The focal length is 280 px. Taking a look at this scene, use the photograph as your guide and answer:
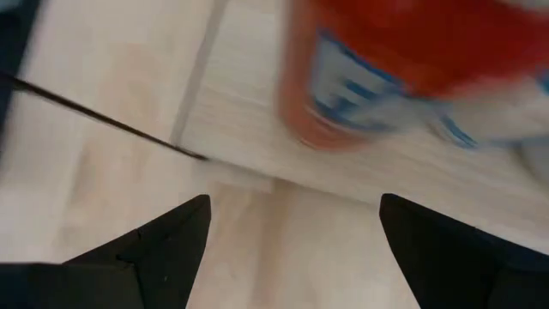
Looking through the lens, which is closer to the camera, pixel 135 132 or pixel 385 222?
pixel 385 222

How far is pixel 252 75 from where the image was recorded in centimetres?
17.4

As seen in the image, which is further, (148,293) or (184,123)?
(184,123)

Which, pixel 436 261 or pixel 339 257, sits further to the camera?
pixel 339 257

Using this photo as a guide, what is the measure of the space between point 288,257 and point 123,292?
0.147m

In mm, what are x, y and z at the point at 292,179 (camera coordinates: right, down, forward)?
(12, 15, 172)

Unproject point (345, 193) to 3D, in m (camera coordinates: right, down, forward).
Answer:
(0.045, 0.023, 0.173)

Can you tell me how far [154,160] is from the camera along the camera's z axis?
193mm

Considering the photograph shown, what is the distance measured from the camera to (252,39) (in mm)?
175

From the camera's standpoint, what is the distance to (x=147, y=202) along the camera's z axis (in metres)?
0.189

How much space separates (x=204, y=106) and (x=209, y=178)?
5.1 cm

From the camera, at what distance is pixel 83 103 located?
0.194m

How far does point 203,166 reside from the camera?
194 mm

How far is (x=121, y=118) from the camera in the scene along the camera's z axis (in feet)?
0.638

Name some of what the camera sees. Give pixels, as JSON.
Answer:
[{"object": "orange can", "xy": [403, 69]}]

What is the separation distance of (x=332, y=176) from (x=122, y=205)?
142 millimetres

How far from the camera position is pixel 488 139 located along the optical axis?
139 millimetres

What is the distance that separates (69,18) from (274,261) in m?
0.228
